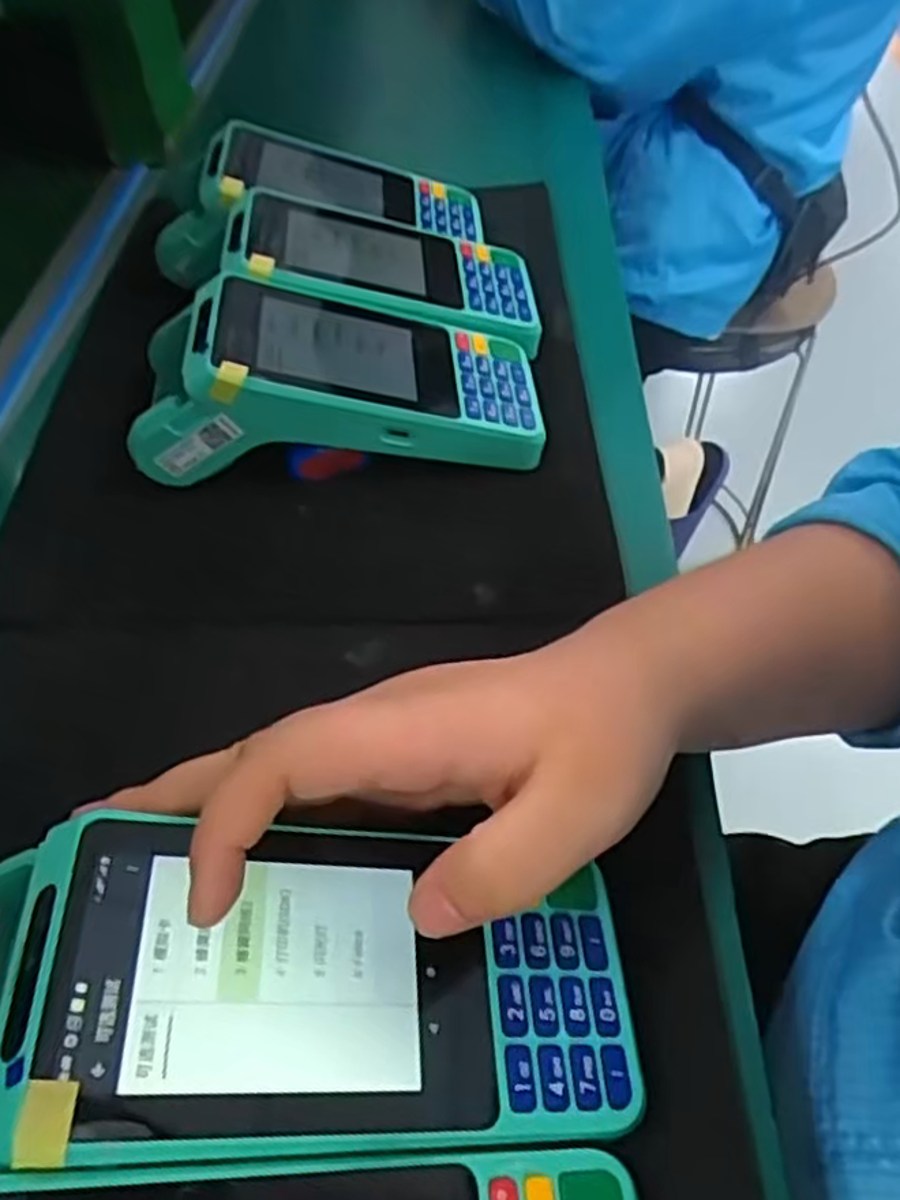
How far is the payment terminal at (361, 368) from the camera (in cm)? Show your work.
Edge pixels: (127, 433), (543, 415)
True span ≈ 18.6 cm
Span in pixels = sqrt((543 - 127)^2 + (433 - 415)^2) = 416 px
Focal length ≈ 870 px
Depth = focal length * true span / span in pixels = 870 * 18.6 / 416 = 38.9 cm
